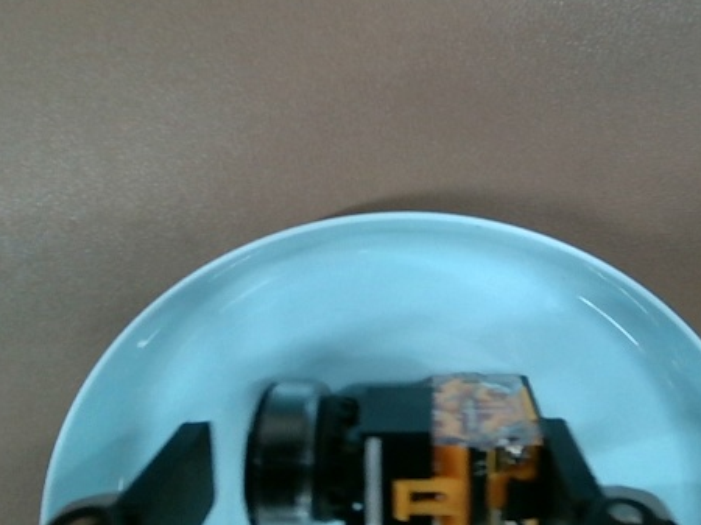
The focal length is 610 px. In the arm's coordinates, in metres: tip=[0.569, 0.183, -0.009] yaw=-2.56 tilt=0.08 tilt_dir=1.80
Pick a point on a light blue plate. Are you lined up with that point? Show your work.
Light blue plate: pixel (426, 298)
Where the gripper would land: (376, 437)
Gap right in the image ~ 0.014 m
Gap up in the image ~ 0.039 m
Image right, in the arm's axes = (cos(yaw), sin(yaw)) = (cos(-2.56), sin(-2.56)) = (-0.836, -0.549)
Image up, in the arm's axes = (-sin(yaw), cos(yaw)) = (0.549, -0.836)
Move = gap right * image right + gap up * image up = 0.014 * (-0.836, -0.549) + 0.039 * (0.549, -0.836) = (0.010, -0.040) m
Goal = tip + move = (0.569, 0.183) + (0.010, -0.040) = (0.579, 0.143) m
Distance to move = sqrt(0.010**2 + (-0.040)**2) = 0.041 m
Lined up (within 0.02 m)? 0.041 >= 0.02, so no
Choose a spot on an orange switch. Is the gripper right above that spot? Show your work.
Orange switch: pixel (410, 468)
Where the gripper would land: (376, 437)
Gap right in the image ~ 0.010 m
Gap up in the image ~ 0.011 m, ignoring height (the point only appears below the landing spot because of the viewpoint)
Image right, in the arm's axes = (cos(yaw), sin(yaw)) = (cos(-2.56), sin(-2.56)) = (-0.836, -0.549)
Image up, in the arm's axes = (-sin(yaw), cos(yaw)) = (0.549, -0.836)
Move = gap right * image right + gap up * image up = 0.010 * (-0.836, -0.549) + 0.011 * (0.549, -0.836) = (-0.002, -0.015) m
Goal = tip + move = (0.569, 0.183) + (-0.002, -0.015) = (0.567, 0.168) m
Distance to move = sqrt((-0.002)**2 + (-0.015)**2) = 0.015 m
Lined up (within 0.02 m)? 0.015 < 0.02, so yes
